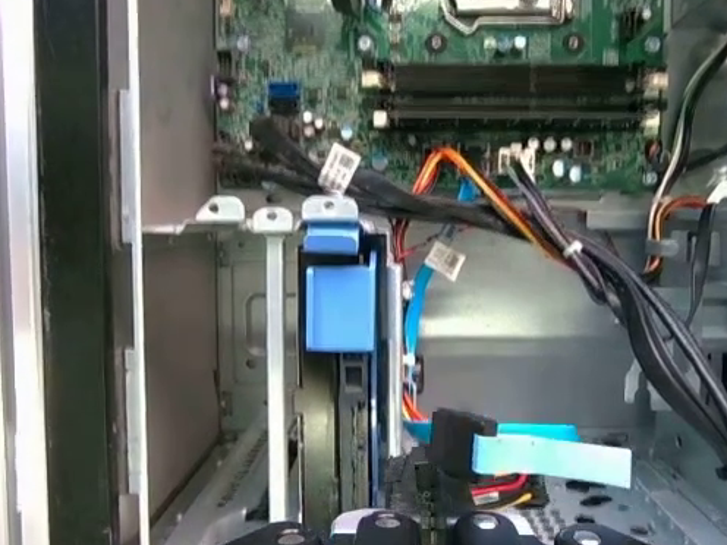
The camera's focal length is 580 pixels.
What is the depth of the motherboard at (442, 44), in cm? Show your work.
Actual size: about 24.2 cm
Endpoints: (217, 44), (663, 44)
Apparent size = 663 - 217 = 446 px
Depth = focal length * actual size / apparent size = 580 * 24.2 / 446 = 31.5 cm
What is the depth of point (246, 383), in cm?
33.7
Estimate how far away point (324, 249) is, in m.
0.18
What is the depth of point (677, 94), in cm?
32.2
